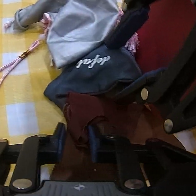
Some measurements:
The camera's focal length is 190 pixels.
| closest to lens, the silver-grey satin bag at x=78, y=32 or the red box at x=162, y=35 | The red box |
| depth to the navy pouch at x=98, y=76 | 6.6 inches |
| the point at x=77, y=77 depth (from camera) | 6.8 inches |
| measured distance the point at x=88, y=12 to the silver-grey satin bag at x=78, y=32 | 1.2 inches |
